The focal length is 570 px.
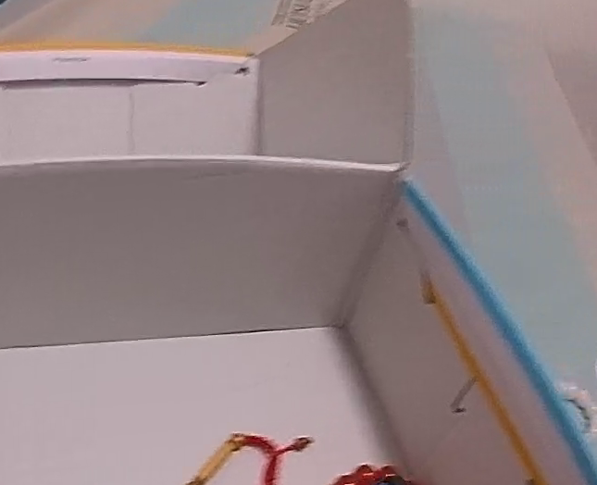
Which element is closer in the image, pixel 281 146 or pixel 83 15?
pixel 281 146

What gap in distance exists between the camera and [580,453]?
0.19m

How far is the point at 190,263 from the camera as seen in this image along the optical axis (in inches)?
11.56

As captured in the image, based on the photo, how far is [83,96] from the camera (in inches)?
17.39

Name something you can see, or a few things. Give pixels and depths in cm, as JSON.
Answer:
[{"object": "open white box", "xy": [82, 263], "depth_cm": 26.9}, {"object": "gold tube", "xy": [211, 466], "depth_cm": 25.9}]

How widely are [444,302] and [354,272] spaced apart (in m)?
0.08

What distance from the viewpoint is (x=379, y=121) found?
33.1 cm

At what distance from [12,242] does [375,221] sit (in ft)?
0.63

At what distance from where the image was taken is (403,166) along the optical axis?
30.8 centimetres

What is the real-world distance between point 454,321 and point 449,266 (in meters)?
0.03

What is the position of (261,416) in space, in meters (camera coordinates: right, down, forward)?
(-0.018, 0.093, 0.297)

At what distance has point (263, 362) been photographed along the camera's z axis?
1.075 ft

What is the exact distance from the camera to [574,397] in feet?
1.24

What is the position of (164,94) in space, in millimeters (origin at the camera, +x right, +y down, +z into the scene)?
(-109, -129, 471)

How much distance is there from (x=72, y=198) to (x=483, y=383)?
20.5cm

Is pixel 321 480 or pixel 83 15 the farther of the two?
pixel 83 15

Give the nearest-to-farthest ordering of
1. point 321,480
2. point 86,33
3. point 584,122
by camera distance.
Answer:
point 321,480, point 86,33, point 584,122

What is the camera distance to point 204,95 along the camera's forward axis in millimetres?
487
